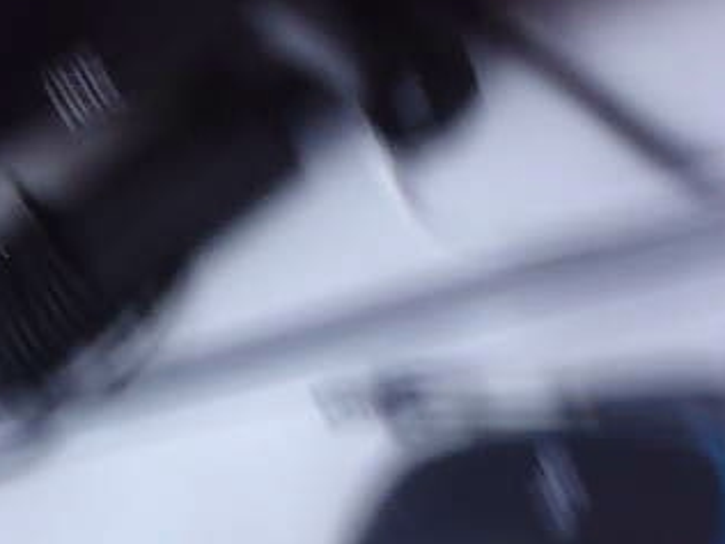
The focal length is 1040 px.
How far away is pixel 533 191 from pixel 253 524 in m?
0.128

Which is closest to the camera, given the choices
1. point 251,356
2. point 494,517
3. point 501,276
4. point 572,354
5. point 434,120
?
point 494,517

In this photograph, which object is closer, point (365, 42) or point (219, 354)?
point (219, 354)

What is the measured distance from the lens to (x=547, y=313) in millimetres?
285

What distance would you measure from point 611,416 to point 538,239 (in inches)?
3.52

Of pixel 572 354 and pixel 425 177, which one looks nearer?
pixel 572 354

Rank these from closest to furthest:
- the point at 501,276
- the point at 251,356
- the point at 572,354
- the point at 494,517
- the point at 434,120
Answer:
the point at 494,517, the point at 572,354, the point at 501,276, the point at 251,356, the point at 434,120

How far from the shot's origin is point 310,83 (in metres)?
0.391

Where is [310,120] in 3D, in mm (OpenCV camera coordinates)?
(-19, -56, 394)

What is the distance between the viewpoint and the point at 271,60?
40.1 centimetres

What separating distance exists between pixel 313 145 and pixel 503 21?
80 mm

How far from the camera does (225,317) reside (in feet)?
1.178

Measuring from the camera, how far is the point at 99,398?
0.363 m

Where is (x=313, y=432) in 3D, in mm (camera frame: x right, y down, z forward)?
(-14, 47, 303)

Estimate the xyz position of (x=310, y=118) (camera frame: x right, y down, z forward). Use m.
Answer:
(-0.019, -0.057, 0.394)

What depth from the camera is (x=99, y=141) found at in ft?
1.390

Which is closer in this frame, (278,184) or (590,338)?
(590,338)

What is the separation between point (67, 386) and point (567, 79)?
0.204m

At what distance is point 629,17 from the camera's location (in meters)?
0.351

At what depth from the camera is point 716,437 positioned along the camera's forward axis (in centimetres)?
21.1

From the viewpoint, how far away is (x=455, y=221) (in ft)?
1.082

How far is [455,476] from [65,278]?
210 mm

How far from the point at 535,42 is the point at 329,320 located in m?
0.120
